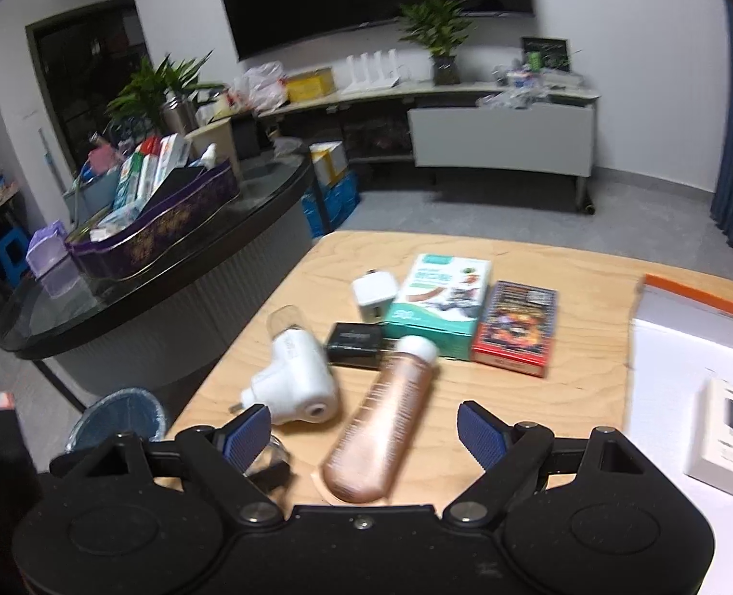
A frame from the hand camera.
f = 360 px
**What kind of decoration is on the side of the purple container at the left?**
It has a gold-coloured, floral-looking pattern.

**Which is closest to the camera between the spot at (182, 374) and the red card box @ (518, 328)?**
The red card box @ (518, 328).

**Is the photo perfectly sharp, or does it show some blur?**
It shows some blur, including on the objects on the wooden table.

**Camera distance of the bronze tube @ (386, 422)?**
~218 mm.

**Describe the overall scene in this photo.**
A gripper with two fingers reaches over a light wooden table holding a tube, some small boxes and a white device. To the left is a dark glass-topped counter with a container full of assorted items. Behind them, a long counter with plants and clutter stands against a white wall.

